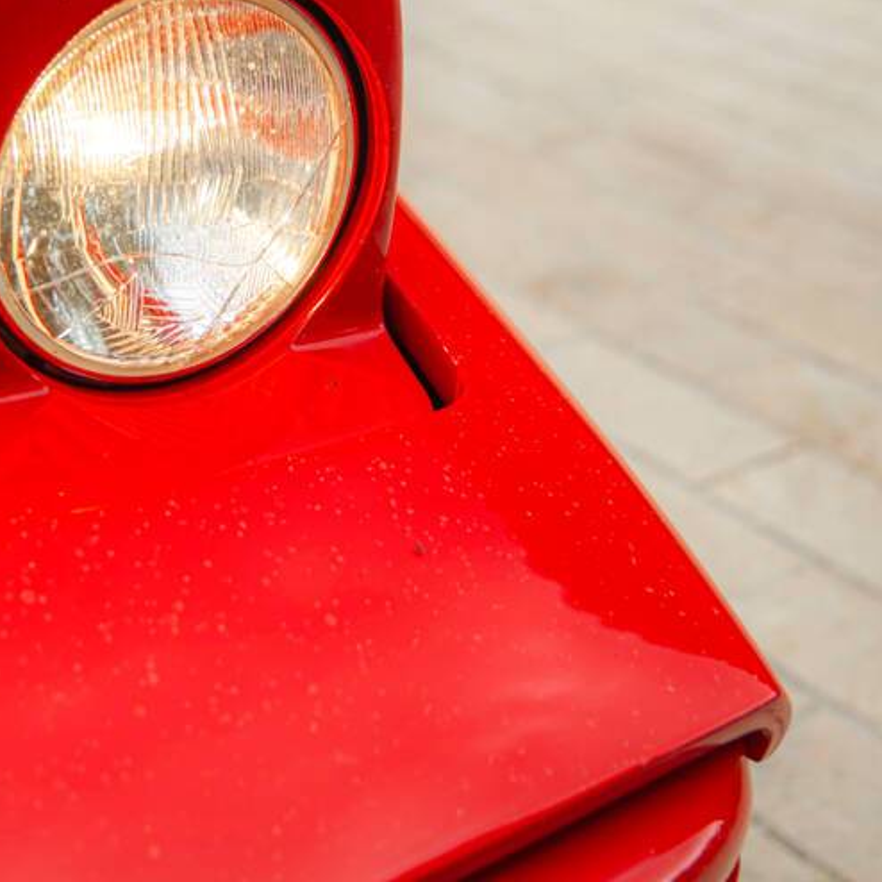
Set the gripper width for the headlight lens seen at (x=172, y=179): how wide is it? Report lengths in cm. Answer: 18 centimetres
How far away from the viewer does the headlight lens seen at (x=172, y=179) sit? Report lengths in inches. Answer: 42 inches
